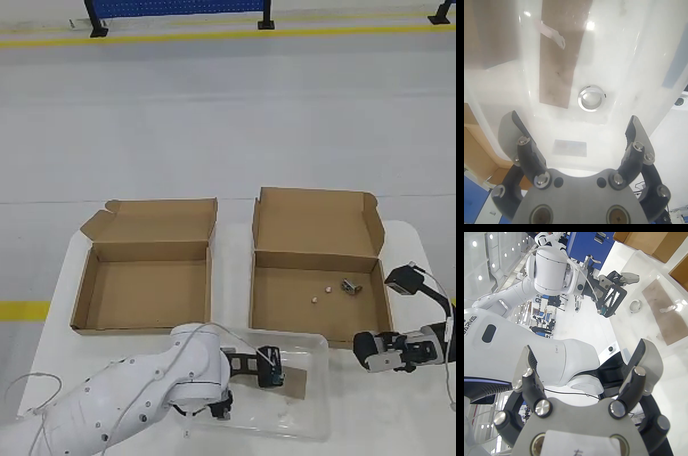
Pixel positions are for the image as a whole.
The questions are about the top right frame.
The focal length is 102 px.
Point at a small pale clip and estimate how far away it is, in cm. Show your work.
Pixel: (553, 37)
Edge pixels: (534, 21), (565, 44)
Apparent span = √((565 - 534)² + (44 - 21)²) = 39 px
Actual span ≈ 5.2 cm
Distance from the camera = focal length × actual span / apparent span = 102 × 5.2 / 39 = 13.6 cm
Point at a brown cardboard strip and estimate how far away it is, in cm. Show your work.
Pixel: (560, 63)
Edge pixels: (540, 45), (578, 54)
Apparent span = √((578 - 540)² + (54 - 45)²) = 39 px
Actual span ≈ 5.9 cm
Distance from the camera = focal length × actual span / apparent span = 102 × 5.9 / 39 = 15.4 cm
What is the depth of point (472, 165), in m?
0.31
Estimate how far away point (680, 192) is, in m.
1.94
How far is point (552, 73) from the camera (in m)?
0.17
